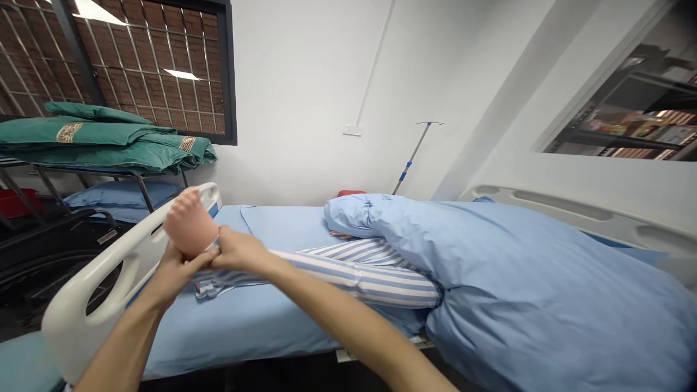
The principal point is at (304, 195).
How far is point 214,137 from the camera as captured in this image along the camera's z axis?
141.1 centimetres

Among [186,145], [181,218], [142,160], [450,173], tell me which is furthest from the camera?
[450,173]

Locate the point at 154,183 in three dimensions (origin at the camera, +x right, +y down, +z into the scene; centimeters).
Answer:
(-128.8, -13.7, 144.7)

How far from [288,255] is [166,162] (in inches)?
41.91

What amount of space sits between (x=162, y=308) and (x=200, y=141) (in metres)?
1.31

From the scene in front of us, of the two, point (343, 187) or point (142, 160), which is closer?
point (142, 160)

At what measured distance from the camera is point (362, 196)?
3.007 ft

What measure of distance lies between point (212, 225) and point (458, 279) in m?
0.60

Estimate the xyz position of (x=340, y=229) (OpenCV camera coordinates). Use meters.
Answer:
(0.186, 0.238, 0.885)

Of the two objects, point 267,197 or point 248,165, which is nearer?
point 248,165

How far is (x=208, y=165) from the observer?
1.51 metres

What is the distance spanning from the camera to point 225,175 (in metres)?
1.60

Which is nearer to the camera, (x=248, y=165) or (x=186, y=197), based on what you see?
(x=186, y=197)

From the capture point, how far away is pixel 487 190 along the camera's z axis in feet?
4.52

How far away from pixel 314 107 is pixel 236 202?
135.8 centimetres

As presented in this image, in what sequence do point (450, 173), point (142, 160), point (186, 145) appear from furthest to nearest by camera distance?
point (450, 173) > point (186, 145) > point (142, 160)

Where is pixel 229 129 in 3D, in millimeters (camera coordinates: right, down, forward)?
(-605, -689, 1345)

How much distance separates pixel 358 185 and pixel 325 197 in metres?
0.36

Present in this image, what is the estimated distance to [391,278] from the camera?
47.6 centimetres

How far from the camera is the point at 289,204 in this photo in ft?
5.87

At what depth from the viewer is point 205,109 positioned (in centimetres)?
194.0

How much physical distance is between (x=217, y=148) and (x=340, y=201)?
1247mm

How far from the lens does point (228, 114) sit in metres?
1.29
